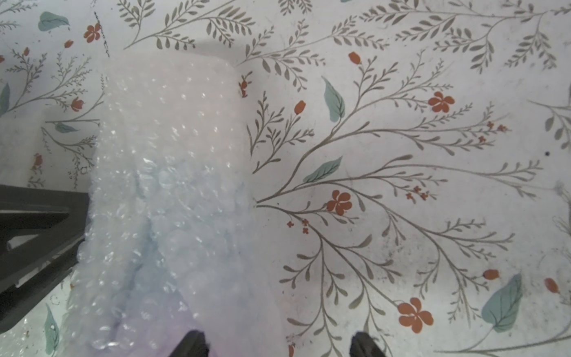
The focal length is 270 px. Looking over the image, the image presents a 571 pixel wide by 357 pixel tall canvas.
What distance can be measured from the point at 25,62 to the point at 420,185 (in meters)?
0.34

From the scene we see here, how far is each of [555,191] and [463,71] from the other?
0.288 feet

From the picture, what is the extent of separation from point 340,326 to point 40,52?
0.32m

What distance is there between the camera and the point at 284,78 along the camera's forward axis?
205 millimetres

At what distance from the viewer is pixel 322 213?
18.1 centimetres

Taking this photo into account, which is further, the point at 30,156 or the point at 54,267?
the point at 30,156

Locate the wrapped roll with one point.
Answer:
(177, 207)

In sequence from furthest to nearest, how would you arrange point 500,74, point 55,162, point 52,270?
1. point 55,162
2. point 500,74
3. point 52,270

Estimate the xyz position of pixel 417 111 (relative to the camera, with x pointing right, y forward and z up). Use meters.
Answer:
(0.088, 0.188, 0.041)

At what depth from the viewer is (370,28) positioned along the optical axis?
20.4 cm

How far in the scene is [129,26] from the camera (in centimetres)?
23.2

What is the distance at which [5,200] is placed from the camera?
5.31 inches

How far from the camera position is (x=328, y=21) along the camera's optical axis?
209 mm

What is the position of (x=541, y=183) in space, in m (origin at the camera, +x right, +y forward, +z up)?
(0.155, 0.170, -0.004)

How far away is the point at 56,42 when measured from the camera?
239 millimetres

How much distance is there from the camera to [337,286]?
0.17 meters

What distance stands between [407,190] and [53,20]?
32.4 centimetres

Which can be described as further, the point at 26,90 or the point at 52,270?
the point at 26,90
